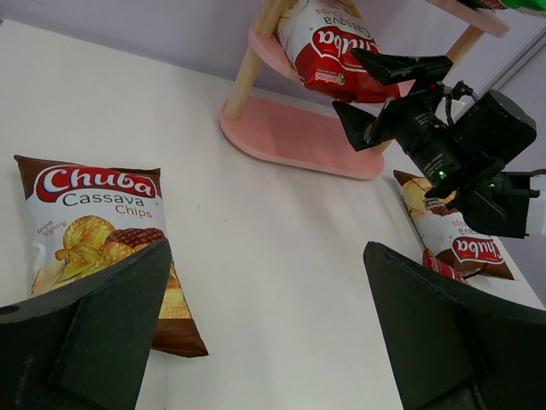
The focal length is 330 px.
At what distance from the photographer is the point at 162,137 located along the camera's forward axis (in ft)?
1.884

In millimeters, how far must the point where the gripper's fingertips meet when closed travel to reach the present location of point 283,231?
408

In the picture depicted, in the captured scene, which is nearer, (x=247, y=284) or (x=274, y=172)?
(x=247, y=284)

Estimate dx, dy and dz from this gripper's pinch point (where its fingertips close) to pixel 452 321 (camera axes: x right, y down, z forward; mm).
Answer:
(46, 9, -68)

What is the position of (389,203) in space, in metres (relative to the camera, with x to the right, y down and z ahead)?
(0.253, -0.010, 0.731)

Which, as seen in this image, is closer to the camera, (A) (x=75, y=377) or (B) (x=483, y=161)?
(A) (x=75, y=377)

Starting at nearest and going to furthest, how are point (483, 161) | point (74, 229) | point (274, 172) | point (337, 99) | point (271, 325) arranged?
point (74, 229) → point (483, 161) → point (271, 325) → point (337, 99) → point (274, 172)

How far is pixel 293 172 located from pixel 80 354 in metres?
0.598

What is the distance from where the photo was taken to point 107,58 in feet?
2.115

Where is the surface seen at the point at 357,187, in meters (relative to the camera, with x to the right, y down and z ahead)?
(0.180, -0.044, 0.718)

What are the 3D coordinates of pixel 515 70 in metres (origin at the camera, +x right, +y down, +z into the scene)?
(0.662, -0.377, 0.902)

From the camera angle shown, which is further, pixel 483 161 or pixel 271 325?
pixel 271 325

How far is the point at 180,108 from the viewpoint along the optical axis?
64.0cm

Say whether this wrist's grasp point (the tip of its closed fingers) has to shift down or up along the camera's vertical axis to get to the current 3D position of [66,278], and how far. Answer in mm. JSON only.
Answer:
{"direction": "down", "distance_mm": 47}

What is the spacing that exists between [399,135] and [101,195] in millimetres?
375

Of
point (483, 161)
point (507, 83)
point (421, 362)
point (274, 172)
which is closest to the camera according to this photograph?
point (421, 362)

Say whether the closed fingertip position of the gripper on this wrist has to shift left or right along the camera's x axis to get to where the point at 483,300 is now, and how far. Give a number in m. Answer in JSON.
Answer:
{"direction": "right", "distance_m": 0.055}

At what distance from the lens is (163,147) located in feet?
1.841

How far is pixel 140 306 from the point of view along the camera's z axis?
0.372 feet

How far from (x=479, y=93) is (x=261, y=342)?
97.4cm

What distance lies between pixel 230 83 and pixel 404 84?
16.13 inches

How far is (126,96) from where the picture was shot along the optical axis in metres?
0.601

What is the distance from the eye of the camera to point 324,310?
494 millimetres

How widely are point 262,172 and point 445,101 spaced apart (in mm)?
319

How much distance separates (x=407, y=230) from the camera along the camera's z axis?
0.698m

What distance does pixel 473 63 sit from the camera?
88.4 cm

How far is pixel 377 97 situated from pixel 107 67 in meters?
0.501
